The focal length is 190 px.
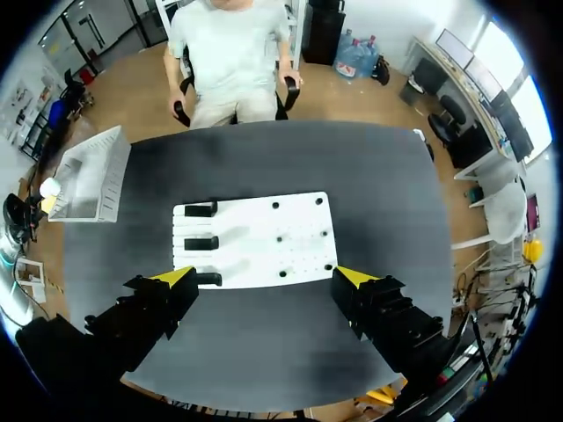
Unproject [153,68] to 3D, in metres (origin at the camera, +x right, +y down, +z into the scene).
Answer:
(-1.639, -1.912, 1.662)

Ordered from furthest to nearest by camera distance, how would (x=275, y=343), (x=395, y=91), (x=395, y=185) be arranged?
1. (x=395, y=91)
2. (x=395, y=185)
3. (x=275, y=343)

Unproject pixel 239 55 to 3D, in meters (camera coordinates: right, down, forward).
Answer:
(-0.115, -0.547, 0.512)

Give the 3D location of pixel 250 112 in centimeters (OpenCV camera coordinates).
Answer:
(-8.0, -35.3, 65.0)

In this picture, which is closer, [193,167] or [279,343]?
[279,343]

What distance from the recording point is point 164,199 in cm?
34.7

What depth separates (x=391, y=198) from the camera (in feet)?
1.150

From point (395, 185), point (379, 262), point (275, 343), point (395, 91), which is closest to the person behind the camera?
point (275, 343)

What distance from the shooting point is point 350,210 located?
0.341 metres

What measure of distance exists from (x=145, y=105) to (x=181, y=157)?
179.7 cm

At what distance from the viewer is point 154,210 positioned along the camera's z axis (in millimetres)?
339

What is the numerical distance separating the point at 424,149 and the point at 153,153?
748 millimetres

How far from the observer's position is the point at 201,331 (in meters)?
0.273

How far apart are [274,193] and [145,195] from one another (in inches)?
11.27

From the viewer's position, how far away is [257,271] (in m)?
0.304

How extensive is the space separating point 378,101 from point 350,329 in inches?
76.28

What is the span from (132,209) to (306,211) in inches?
14.96

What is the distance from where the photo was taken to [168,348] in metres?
0.254

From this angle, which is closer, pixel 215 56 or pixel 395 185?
pixel 395 185

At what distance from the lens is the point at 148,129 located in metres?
1.320

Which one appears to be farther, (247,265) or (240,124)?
(240,124)

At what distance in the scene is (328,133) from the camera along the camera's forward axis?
1.290 ft

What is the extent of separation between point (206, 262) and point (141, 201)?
0.211 m
